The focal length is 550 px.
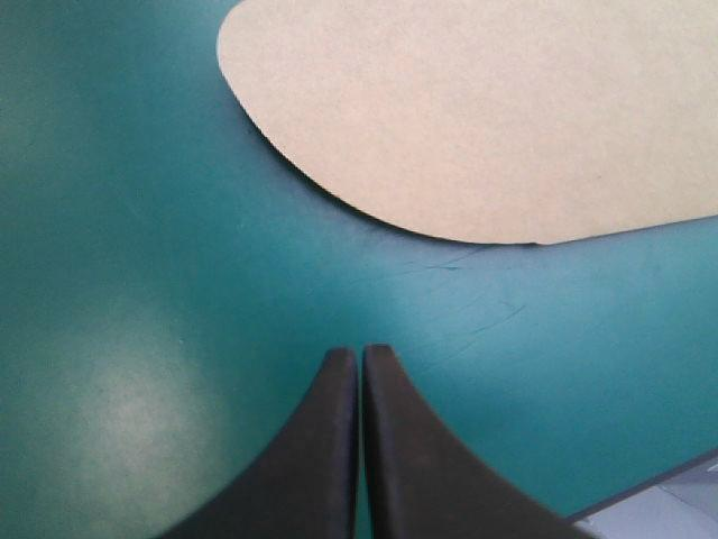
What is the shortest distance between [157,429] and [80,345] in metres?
0.04

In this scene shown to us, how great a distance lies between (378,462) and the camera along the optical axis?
0.08m

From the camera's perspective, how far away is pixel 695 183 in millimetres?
185

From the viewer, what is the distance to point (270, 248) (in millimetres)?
183

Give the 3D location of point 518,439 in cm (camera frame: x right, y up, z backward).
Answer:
(5.2, -6.3, -17.8)

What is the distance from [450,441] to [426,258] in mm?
107

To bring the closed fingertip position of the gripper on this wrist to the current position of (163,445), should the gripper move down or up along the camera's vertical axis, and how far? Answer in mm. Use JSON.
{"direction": "down", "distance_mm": 33}

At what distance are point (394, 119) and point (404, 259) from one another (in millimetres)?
47

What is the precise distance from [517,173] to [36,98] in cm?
16.2

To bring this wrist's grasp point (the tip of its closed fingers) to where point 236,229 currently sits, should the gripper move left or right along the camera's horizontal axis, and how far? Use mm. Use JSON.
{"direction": "left", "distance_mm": 41}

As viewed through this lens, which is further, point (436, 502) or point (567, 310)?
point (567, 310)

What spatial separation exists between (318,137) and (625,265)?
11.0 centimetres

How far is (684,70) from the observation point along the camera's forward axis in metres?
0.19

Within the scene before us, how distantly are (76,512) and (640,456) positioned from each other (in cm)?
17.9

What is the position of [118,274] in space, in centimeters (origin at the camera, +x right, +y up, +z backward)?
(-7.7, -1.1, -18.2)

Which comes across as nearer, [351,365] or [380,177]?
[351,365]

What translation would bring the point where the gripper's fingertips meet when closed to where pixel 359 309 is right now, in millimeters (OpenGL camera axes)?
(0, 9, -62)

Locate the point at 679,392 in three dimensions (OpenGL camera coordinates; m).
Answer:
(0.104, -0.048, -0.180)

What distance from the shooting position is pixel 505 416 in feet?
0.59

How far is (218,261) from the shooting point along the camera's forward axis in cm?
18.3

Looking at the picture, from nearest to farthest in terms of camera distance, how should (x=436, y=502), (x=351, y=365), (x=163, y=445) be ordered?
(x=436, y=502) < (x=351, y=365) < (x=163, y=445)

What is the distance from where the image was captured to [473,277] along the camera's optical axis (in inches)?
7.21

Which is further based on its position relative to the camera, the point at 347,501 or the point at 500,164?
the point at 500,164

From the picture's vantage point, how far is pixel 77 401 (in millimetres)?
179

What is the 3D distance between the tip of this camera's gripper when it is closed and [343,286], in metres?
0.07

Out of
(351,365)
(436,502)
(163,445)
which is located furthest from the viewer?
(163,445)

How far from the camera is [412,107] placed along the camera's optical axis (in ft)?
0.61
